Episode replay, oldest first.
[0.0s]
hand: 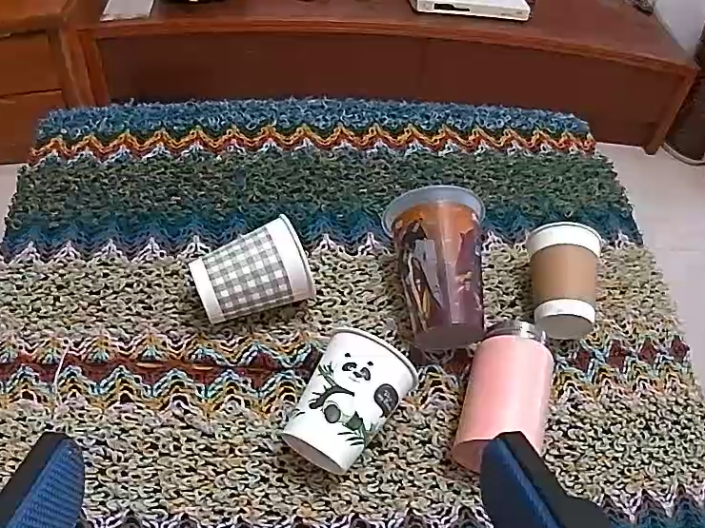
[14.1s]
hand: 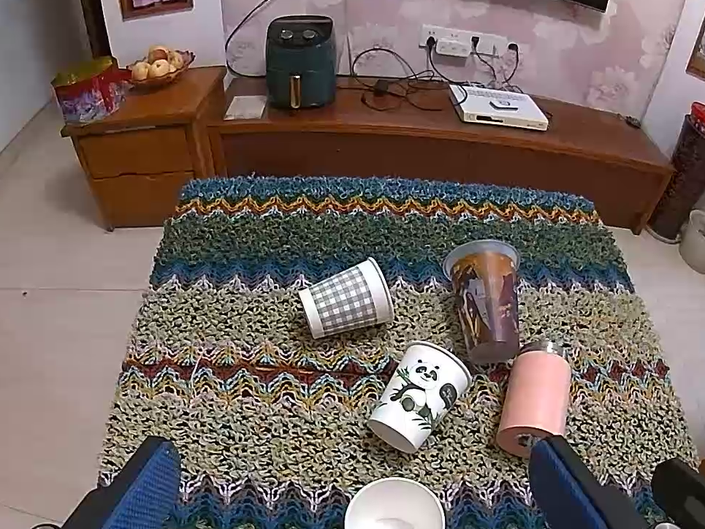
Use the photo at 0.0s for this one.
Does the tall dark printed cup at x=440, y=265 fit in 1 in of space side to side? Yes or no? No
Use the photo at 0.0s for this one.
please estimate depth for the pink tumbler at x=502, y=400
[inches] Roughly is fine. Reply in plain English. It's 15 in away.
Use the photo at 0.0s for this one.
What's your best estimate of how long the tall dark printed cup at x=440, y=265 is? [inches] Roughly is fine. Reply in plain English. My estimate is 5 in.
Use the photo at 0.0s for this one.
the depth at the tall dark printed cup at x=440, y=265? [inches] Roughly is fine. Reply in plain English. It's 17 in away.
